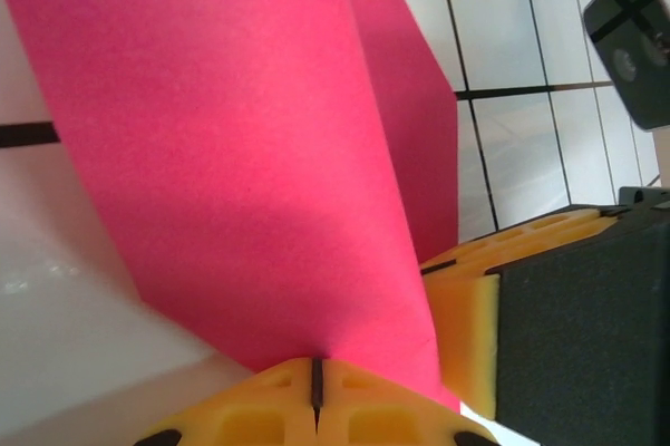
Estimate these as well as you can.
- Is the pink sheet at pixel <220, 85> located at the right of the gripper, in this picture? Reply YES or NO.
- NO
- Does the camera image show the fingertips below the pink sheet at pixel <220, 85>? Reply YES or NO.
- YES
